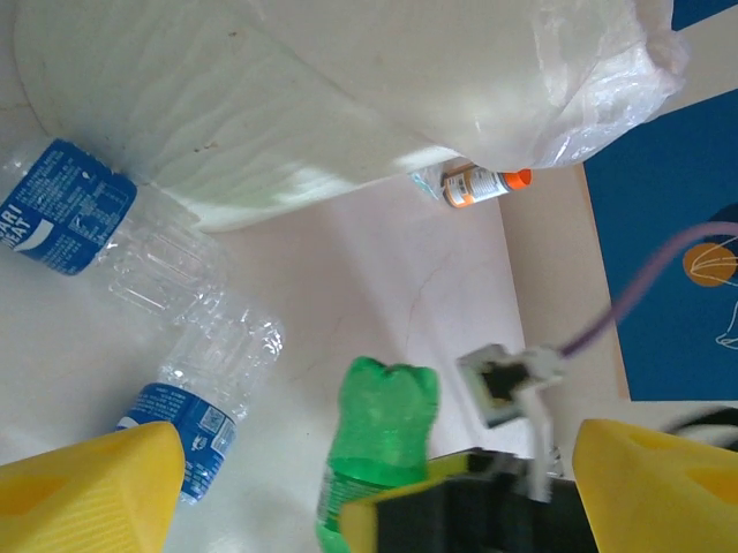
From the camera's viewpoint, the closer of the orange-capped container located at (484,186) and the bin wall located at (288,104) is the bin wall.
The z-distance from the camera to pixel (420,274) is 548 mm.
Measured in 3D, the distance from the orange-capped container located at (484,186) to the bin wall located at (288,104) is 451 mm.
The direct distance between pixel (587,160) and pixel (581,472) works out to 741 mm.
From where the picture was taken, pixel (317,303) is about 418 mm away.
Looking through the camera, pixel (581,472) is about 92 mm away.
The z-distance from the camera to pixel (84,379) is 268 mm.
